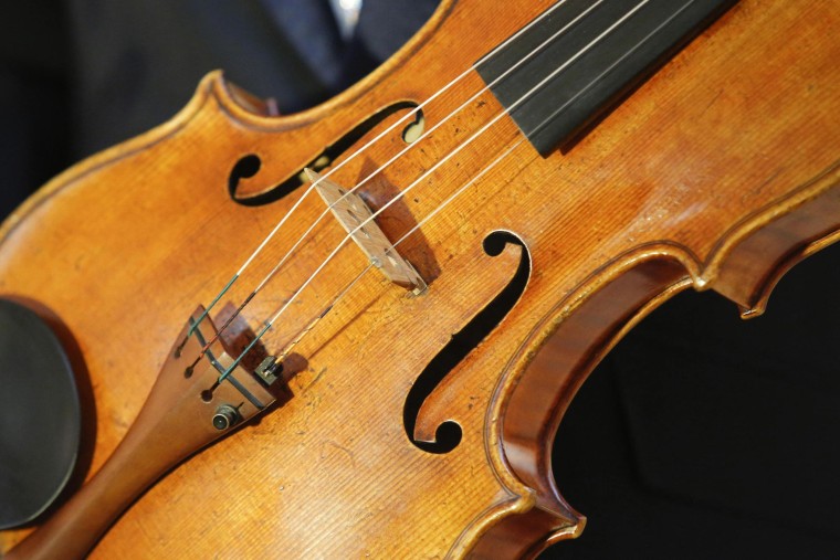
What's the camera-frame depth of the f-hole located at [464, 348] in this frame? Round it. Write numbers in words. Thirty-six centimetres
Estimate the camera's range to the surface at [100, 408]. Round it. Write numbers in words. Thirty-nine centimetres
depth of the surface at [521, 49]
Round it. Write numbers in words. Thirty-seven centimetres
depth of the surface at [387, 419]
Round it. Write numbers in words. Thirty-six centimetres
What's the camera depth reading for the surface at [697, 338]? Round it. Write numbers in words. Forty-six centimetres
